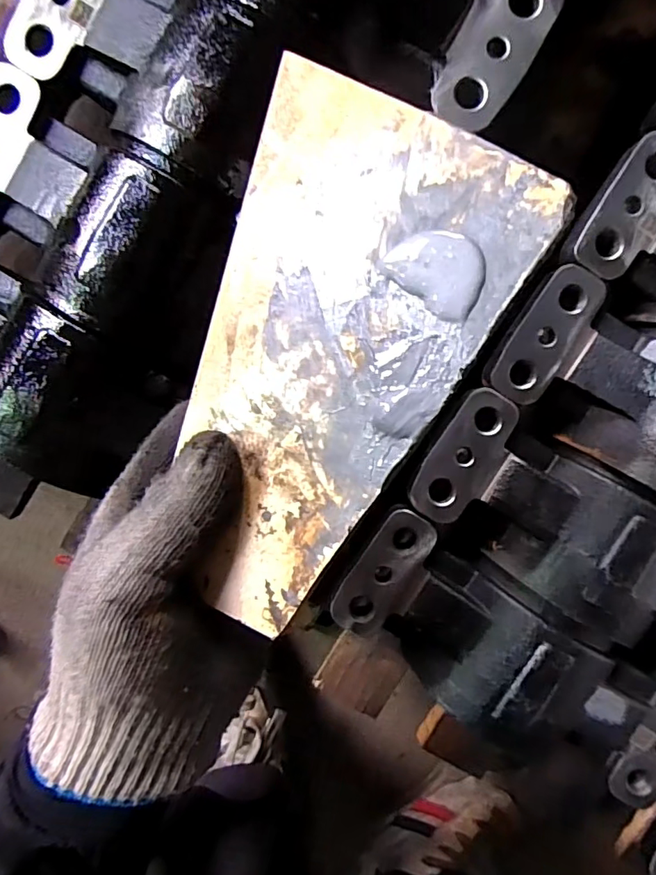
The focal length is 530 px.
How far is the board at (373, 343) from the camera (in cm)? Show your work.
Edges: (451, 125), (211, 602)
Real size ≈ 19.0 cm
Size in pixels = sqrt((451 - 211)^2 + (602 - 125)^2) = 534 px
Distance from the camera = focal length * real size / size in pixels = 530 * 19.0 / 534 = 18.9 cm
